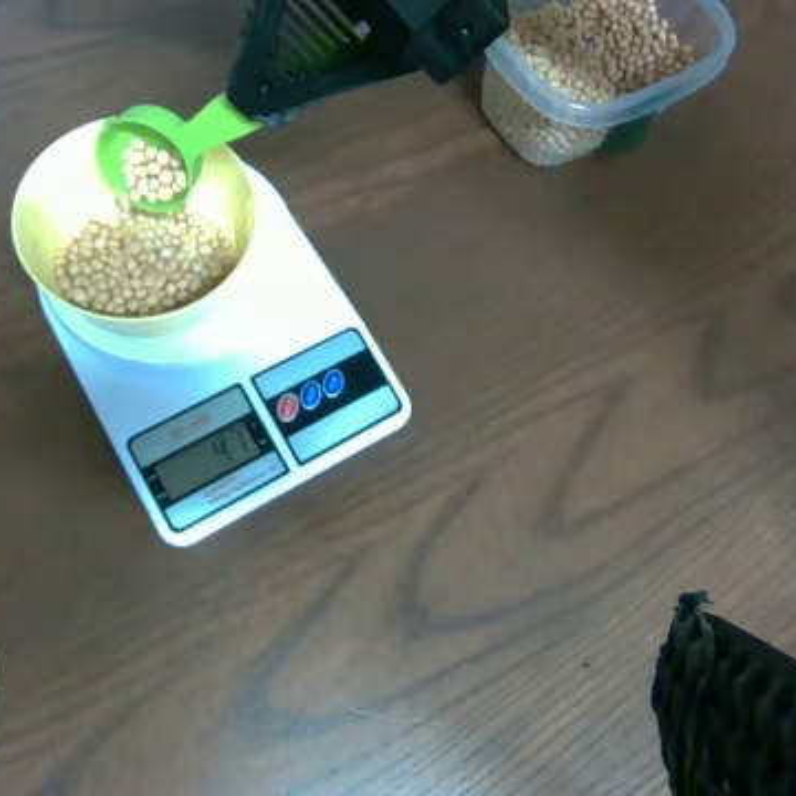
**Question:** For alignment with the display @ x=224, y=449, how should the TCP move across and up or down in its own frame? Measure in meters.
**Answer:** Left: 0.055 meters, down: 0.116 meters.

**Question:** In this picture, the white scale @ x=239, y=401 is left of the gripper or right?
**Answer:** Left.

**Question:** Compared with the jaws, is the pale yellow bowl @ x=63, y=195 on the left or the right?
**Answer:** Left.

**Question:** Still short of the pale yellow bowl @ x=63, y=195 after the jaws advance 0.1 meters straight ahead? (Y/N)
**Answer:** Y.

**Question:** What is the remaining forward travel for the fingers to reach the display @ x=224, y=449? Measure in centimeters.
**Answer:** 25.3 centimeters.

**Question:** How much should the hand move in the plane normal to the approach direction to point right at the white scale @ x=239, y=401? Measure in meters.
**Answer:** Left: 0.048 meters, down: 0.096 meters.

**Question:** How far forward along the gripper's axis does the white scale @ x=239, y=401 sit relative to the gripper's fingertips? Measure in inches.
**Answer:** 10.7 inches.

